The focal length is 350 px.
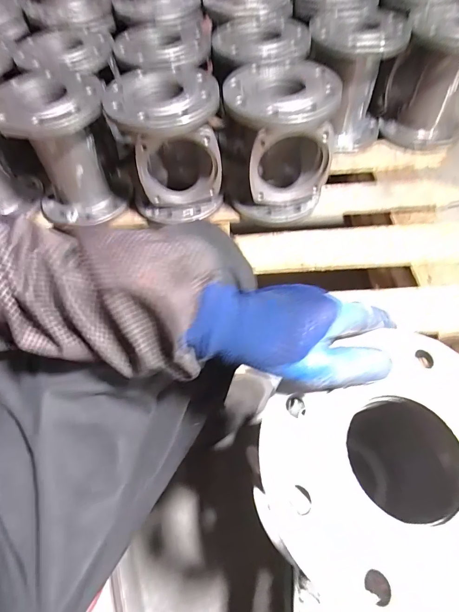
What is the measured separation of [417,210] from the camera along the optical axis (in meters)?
0.724

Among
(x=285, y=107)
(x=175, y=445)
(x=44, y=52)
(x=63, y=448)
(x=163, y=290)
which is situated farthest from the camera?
(x=44, y=52)

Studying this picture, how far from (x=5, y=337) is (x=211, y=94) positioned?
49.4cm

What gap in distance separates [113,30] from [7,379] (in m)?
0.740

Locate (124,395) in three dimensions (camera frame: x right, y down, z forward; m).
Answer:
(-0.090, 0.077, 0.296)

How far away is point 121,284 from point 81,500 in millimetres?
208

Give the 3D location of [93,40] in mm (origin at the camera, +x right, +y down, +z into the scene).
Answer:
(-280, -546, 711)

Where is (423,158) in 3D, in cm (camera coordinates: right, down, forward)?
(44.4, -33.9, 79.2)

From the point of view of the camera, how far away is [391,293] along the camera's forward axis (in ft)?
1.887

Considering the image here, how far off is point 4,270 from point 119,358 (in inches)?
3.80

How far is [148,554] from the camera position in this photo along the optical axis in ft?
1.861

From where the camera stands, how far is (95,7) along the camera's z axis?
717 mm

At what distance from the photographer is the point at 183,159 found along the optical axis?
746 mm

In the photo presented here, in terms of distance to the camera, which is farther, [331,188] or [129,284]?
[331,188]

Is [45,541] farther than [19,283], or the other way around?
[45,541]

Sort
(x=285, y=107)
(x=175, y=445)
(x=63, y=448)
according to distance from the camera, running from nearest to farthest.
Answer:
1. (x=63, y=448)
2. (x=175, y=445)
3. (x=285, y=107)

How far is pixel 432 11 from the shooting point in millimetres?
702

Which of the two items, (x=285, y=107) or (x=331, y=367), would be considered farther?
(x=285, y=107)

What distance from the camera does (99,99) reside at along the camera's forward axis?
1.867ft

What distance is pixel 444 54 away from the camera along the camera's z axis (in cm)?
67.9

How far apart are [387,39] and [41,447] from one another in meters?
0.854

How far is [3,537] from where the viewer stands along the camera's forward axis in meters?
0.271

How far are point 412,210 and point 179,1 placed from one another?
623 millimetres
